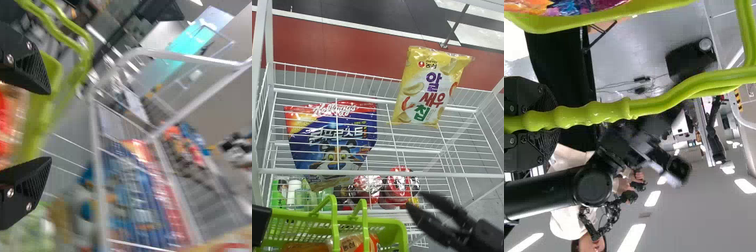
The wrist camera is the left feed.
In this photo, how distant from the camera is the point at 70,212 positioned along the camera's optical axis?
0.490 m

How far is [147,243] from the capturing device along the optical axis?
39.7cm

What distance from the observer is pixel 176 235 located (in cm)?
43.4

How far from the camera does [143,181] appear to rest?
1.592 feet

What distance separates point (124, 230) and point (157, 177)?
15.3 cm

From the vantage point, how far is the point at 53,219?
512 mm

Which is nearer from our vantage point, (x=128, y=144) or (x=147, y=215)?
(x=147, y=215)

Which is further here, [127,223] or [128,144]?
[128,144]

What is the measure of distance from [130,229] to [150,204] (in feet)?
0.222

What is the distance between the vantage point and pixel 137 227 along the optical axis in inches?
16.35

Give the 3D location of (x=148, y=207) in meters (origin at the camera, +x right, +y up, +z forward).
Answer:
(0.049, -0.176, 0.449)

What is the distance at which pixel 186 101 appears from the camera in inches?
85.33

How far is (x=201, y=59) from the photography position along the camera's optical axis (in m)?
0.494

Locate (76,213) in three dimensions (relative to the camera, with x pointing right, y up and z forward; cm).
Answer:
(-11.6, -20.6, 48.1)

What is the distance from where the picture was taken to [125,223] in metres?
0.426

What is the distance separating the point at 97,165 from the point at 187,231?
27.7cm

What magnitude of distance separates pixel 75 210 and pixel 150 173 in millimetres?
201

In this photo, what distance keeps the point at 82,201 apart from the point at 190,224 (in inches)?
10.12

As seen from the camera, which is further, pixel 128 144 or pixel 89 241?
pixel 128 144

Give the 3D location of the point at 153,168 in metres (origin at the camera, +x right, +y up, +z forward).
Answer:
(0.069, -0.108, 0.530)

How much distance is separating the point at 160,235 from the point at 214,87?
0.398 m
